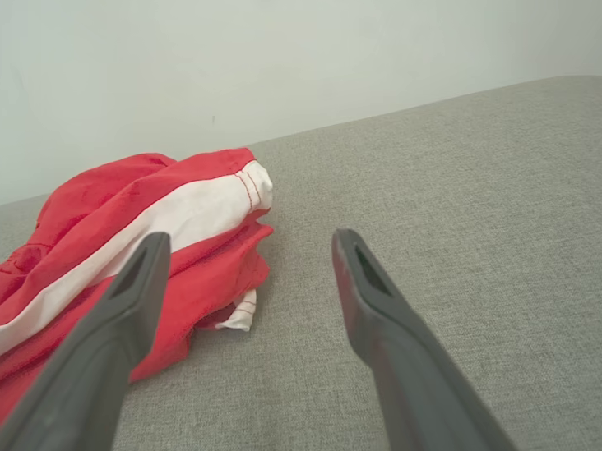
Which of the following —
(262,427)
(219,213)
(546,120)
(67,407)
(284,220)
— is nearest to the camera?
(67,407)

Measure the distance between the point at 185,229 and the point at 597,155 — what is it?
29.7 centimetres

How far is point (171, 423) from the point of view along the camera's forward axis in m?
0.194

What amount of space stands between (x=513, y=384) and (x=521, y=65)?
22.49 inches

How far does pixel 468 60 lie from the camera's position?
23.80 inches

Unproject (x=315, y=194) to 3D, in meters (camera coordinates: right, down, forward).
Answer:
(0.011, -0.026, 0.330)

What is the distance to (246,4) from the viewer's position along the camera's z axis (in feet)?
1.812

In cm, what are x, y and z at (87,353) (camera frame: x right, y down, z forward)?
(-3.9, 2.4, 7.0)

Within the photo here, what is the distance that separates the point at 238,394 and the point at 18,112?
64.5cm

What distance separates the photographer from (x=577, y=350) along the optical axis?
0.190m

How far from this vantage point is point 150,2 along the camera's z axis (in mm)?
544

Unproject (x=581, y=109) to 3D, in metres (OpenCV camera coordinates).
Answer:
(0.252, -0.105, 0.380)

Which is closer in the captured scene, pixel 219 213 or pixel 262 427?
pixel 262 427

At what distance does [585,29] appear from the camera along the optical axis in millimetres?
589

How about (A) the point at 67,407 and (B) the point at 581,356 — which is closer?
(A) the point at 67,407

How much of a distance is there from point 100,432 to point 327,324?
168mm

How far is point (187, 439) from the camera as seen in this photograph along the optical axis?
187 millimetres

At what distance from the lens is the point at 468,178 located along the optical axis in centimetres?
30.8

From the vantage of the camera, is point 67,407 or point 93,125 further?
point 93,125

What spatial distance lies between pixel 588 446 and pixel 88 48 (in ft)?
2.244

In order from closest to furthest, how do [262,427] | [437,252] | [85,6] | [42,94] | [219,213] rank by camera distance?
[262,427]
[219,213]
[437,252]
[85,6]
[42,94]

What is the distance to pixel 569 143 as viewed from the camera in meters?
0.329

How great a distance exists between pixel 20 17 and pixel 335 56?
18.10 inches
